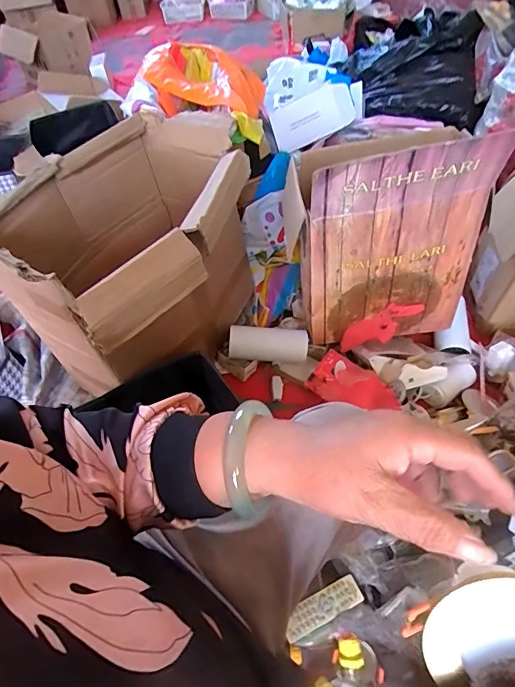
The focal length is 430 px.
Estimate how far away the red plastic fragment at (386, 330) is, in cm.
90.4
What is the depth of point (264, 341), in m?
0.94
